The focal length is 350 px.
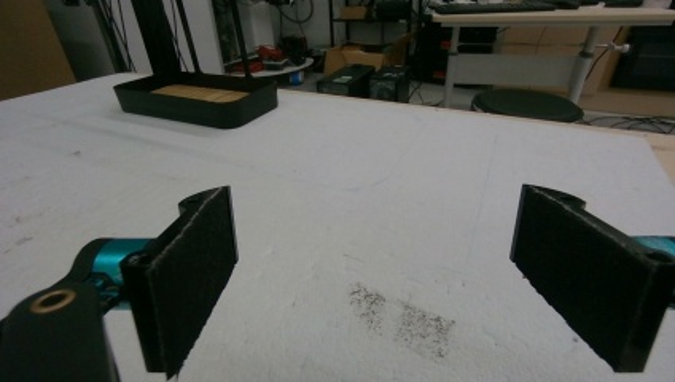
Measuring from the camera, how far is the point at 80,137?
1.235ft

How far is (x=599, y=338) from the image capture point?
0.073 metres

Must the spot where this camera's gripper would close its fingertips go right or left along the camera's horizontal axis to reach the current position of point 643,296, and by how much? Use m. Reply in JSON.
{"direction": "right", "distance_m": 0.047}

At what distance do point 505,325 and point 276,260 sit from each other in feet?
0.398

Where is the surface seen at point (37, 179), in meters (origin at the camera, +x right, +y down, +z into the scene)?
(-0.258, -0.010, 0.296)

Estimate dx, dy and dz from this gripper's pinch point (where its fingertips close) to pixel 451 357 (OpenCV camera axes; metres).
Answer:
(0.039, 0.064, 0.033)

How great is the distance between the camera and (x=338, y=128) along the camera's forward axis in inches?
14.48

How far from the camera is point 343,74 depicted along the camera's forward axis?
178.1cm

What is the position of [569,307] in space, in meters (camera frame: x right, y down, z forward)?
(0.056, 0.028, 0.082)

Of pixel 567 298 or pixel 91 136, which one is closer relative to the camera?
pixel 567 298

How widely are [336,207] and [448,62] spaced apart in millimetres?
1780

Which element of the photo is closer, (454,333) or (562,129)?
(454,333)

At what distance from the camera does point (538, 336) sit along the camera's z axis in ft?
0.497

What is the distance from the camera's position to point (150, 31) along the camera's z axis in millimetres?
1204

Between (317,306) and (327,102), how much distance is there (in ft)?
1.056

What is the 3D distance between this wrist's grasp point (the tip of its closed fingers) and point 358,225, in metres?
0.113

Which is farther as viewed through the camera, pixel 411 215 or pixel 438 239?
pixel 411 215

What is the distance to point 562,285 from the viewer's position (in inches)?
3.32

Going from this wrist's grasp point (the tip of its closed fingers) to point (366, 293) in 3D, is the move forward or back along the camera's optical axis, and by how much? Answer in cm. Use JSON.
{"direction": "forward", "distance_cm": 6.3}

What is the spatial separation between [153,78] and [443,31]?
262.0 cm

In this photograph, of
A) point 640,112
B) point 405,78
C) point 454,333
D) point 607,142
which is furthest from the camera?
point 640,112

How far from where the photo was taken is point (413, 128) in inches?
14.17

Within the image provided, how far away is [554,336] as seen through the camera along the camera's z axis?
0.496 ft

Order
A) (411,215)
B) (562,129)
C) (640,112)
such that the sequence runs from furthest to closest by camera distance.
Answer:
1. (640,112)
2. (562,129)
3. (411,215)

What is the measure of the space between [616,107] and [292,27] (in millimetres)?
2718

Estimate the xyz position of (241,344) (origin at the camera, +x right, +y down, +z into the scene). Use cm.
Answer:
(-4.3, 6.9, 15.4)

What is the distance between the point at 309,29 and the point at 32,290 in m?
3.535
